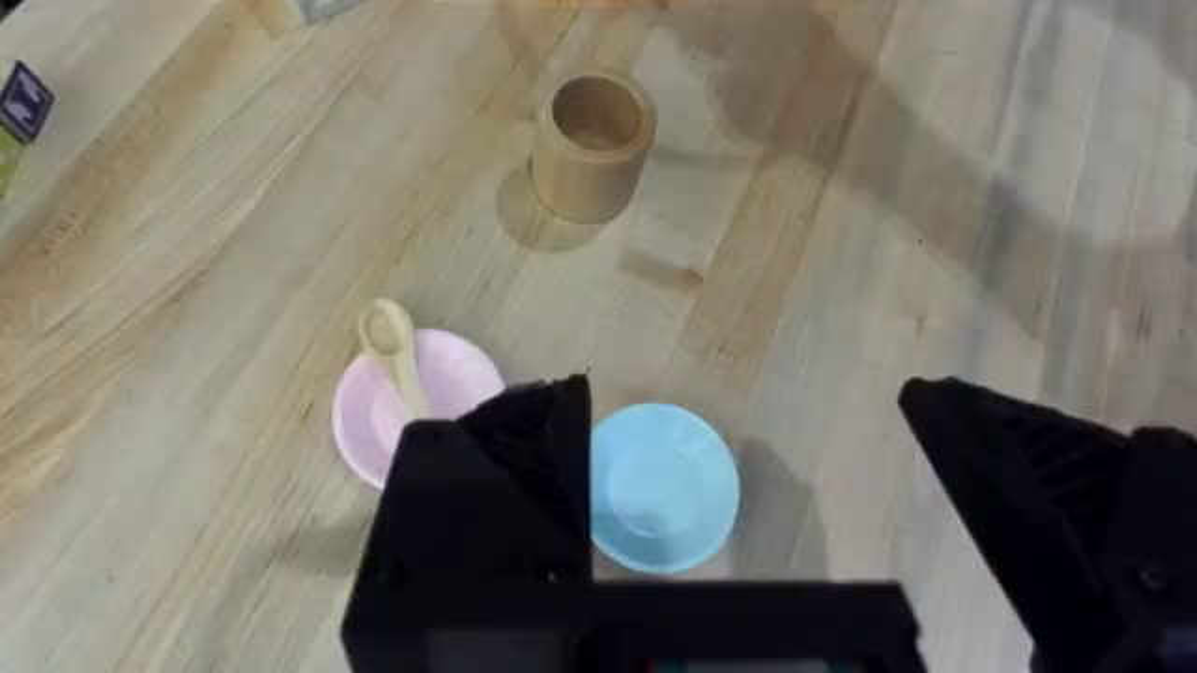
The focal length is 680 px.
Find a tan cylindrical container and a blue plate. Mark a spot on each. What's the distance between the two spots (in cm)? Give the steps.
Tan cylindrical container: pixel (595, 120), depth ≈ 35.9 cm
Blue plate: pixel (663, 466), depth ≈ 32.9 cm
Difference in the image plane ≈ 18.0 cm
Depth difference = 35.9 − 32.9 = 3.0 cm
Straight-line distance = √(difference in the image plane² + depth difference²) = √(18.0² + 3.0²) = 18.2 cm
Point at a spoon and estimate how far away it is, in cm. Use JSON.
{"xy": [384, 320], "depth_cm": 32.3}
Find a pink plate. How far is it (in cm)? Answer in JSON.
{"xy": [459, 374], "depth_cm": 32.9}
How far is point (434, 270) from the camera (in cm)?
35.4
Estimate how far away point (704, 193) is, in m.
0.392
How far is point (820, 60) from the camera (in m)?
0.438
